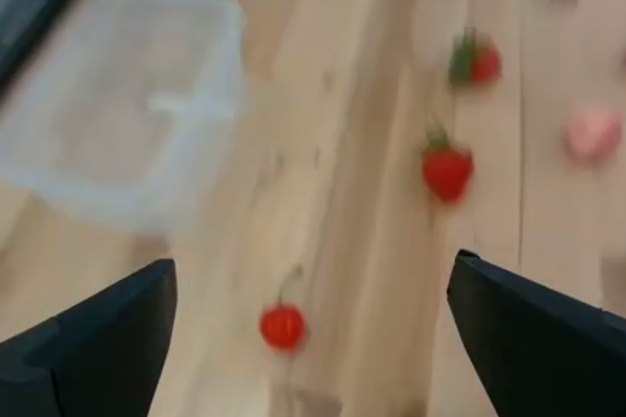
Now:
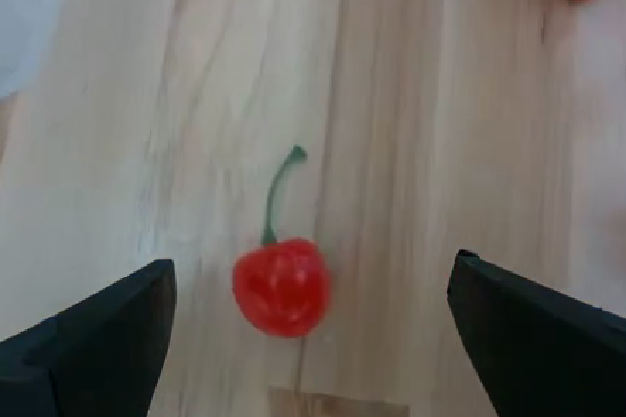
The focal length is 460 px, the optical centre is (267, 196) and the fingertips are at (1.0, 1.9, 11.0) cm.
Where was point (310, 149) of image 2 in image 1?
[305, 267]
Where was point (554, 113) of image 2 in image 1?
[434, 258]
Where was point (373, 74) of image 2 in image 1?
[340, 234]
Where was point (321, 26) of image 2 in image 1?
[317, 211]
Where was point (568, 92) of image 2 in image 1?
[442, 249]
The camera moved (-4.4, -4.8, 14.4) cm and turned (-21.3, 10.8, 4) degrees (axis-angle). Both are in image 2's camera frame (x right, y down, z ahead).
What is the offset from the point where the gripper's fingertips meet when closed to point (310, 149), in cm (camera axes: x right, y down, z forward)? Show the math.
In image 1: (305, 267)
Lens distortion: small
Without the rotation = (305, 267) rotated by (21.3, -10.8, -4) degrees = (216, 94)
Shift in x = 216 - 310 = -94 px
Pixels from centre = 216 - 267 = -51 px
Depth = (focal length * move right - pixels from centre * move ahead) / shift = (460 * (-4.4) - (-51) * 14.4) / (-94) = (-2024 - (-734.4)) / (-94) = -1289.6 / (-94) = 13.7 cm
Right of the camera = (x - centre x) * depth / focal length = (310 - 267) * 13.7 / 460 = 1.3 cm
Down from the camera = (y - centre y) * depth / focal length = (149 - 196) * 13.7 / 460 = -1.4 cm
Offset = (right, down, depth) - fingertips = (1.3, -1.4, 13.7) - (1.0, 1.9, 11.0) = (0.3, -3.3, 2.7) cm
If I closed now, would that point be between the fingertips? no
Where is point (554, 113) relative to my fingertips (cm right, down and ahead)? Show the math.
In image 1: (434, 258)
Lens distortion: small
Without the rotation = (434, 258) rotated by (21.3, -10.8, -4) degrees = (341, 77)
Shift in x = 341 - 554 = -213 px
Pixels from centre = 341 - 267 = 74 px
Depth = (focal length * move right - pixels from centre * move ahead) / shift = (460 * (-4.4) - 74 * 14.4) / (-213) = (-2024 - 1065.6) / (-213) = -3089.6 / (-213) = 14.5 cm
Right of the camera ~ 9.2 cm
Down from the camera ~ -2.7 cm
Offset = (right, down, depth) - fingertips = (9.2, -2.7, 14.5) - (1.0, 1.9, 11.0) = (8.2, -4.6, 3.5) cm
If I closed now, would that point be between the fingertips? no
